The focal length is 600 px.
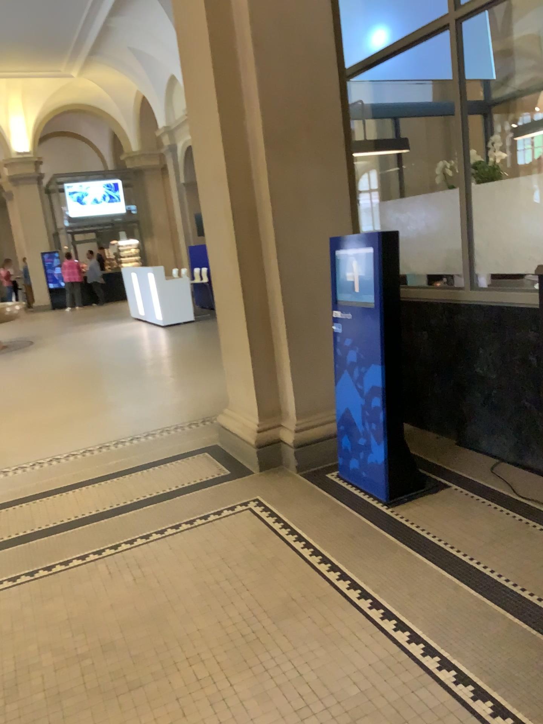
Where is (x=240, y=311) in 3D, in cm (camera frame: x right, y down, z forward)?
(-20, -31, 380)

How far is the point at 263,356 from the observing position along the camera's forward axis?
3832 millimetres

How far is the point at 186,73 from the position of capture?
371 cm

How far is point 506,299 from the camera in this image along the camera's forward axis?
3.35m

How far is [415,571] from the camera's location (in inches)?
99.8

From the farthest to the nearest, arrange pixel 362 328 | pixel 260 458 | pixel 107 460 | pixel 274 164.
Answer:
pixel 107 460 → pixel 260 458 → pixel 274 164 → pixel 362 328

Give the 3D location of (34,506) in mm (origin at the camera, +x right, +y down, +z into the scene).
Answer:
(-1456, 893, 3691)

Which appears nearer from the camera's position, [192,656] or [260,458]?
[192,656]

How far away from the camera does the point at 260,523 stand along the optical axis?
10.3 ft

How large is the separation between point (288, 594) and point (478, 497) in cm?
120

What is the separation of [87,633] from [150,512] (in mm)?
1062

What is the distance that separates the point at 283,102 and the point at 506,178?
1.33 m

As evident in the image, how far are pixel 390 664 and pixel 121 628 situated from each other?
1.06 m

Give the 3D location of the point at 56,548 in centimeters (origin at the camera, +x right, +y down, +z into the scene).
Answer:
(-112, 98, 313)

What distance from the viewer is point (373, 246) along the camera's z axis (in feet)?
10.0

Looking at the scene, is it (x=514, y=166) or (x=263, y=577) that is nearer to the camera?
(x=263, y=577)

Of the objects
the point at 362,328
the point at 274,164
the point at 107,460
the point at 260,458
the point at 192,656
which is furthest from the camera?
the point at 107,460

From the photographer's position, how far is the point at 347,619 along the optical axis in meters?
2.28

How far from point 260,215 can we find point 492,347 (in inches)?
61.5

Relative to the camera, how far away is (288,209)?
11.8 ft

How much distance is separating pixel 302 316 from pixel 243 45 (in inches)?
63.4

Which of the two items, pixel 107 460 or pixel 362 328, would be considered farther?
pixel 107 460

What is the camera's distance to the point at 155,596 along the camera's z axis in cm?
259
